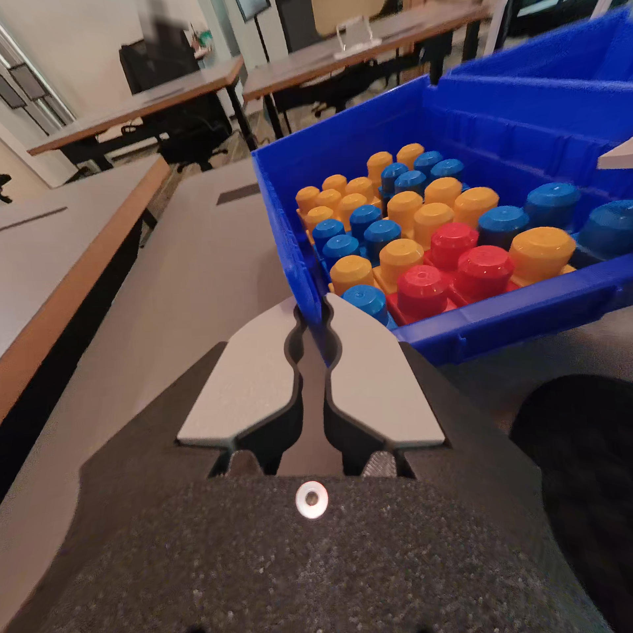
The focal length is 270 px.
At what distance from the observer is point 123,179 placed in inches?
20.81

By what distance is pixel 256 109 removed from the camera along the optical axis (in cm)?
386.6

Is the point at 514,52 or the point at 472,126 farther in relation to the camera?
the point at 514,52

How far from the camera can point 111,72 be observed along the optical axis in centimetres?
338.3

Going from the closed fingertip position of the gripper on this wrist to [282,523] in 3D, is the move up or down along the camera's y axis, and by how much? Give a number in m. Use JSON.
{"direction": "down", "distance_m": 0.045}

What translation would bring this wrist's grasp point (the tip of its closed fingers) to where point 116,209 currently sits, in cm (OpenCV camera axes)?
(-32.0, -16.3, 28.4)

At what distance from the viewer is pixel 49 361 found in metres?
0.29

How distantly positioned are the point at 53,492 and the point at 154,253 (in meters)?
0.34

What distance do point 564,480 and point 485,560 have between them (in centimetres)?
14.3

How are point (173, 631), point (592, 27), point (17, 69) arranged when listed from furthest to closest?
point (17, 69)
point (592, 27)
point (173, 631)

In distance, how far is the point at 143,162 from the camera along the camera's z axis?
0.58 meters

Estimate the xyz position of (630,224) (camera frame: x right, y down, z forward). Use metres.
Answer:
(0.164, -0.048, 0.139)

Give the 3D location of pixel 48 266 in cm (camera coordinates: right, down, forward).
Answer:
(-35.8, -6.7, 35.5)

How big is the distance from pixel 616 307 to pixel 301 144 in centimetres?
30.2

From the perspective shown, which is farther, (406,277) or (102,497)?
(406,277)

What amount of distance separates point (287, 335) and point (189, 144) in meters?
2.27

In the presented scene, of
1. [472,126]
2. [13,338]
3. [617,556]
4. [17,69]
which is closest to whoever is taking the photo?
[617,556]

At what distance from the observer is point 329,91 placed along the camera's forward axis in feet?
4.78

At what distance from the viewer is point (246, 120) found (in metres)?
1.72

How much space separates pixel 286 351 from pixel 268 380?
0.01 metres

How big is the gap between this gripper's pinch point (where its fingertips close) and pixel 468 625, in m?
0.12

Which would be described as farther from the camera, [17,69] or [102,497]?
[17,69]

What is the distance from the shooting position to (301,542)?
44 millimetres

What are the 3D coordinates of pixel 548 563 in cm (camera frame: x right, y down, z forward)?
(3.9, 4.2, 4.5)

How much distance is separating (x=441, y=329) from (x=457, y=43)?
4.72m

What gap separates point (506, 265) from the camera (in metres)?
0.14

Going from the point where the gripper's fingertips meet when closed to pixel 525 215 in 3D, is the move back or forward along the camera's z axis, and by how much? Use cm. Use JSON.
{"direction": "forward", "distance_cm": 2.1}
